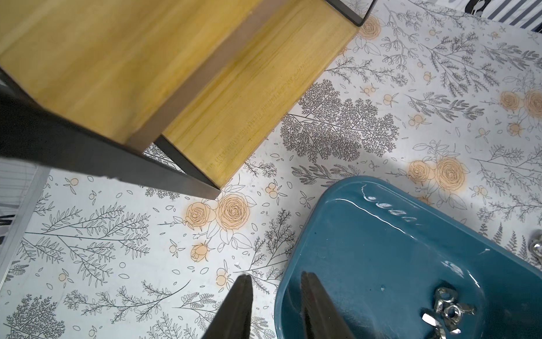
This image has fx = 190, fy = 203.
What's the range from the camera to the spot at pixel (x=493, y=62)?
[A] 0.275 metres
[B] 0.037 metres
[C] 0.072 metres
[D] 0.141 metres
A
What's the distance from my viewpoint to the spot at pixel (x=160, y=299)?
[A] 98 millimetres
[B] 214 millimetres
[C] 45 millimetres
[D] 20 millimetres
B
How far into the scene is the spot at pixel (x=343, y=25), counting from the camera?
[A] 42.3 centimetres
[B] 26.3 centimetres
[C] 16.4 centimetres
B
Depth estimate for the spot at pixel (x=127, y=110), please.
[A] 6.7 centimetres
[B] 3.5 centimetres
A
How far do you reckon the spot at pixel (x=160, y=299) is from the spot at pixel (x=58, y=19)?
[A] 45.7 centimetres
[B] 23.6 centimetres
B
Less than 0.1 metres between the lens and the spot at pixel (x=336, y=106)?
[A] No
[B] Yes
A
